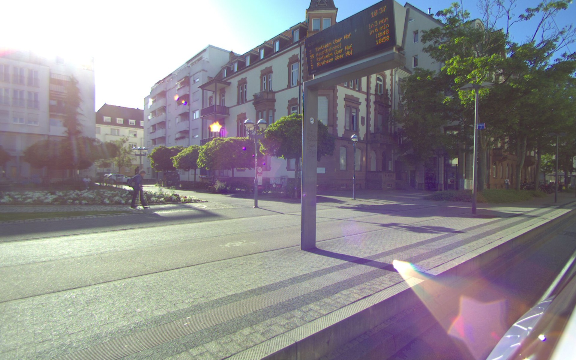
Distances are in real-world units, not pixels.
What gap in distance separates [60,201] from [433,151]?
34155 millimetres

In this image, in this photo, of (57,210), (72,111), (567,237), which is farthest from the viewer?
(72,111)

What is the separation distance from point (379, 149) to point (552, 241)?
2514 cm

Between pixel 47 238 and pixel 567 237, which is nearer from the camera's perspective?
pixel 47 238

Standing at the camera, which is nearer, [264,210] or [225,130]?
[264,210]

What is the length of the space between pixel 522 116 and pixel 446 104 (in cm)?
811

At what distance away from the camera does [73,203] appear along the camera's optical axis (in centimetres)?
1283

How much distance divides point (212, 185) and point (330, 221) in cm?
1804

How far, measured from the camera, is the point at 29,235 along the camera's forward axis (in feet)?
23.2

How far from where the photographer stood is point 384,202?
1622 cm

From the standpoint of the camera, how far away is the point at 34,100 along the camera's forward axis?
43.1 metres

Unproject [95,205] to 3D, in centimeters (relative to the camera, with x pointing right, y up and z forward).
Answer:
(-799, -118, 1264)

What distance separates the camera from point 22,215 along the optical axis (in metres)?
9.58

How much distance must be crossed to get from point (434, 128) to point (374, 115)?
596 cm

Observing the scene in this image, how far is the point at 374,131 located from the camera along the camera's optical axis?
99.6 ft

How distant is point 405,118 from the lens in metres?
29.0

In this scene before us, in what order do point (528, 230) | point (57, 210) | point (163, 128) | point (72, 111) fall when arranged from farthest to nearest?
point (163, 128) → point (72, 111) → point (57, 210) → point (528, 230)

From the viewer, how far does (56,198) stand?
13.9m

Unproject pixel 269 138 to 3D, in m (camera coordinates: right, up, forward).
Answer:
(-0.87, 2.21, 17.88)

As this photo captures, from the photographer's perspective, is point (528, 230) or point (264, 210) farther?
point (264, 210)

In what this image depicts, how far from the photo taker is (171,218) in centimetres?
989

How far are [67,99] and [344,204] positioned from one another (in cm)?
4658

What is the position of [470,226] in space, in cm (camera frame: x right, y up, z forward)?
(459, -118, 735)
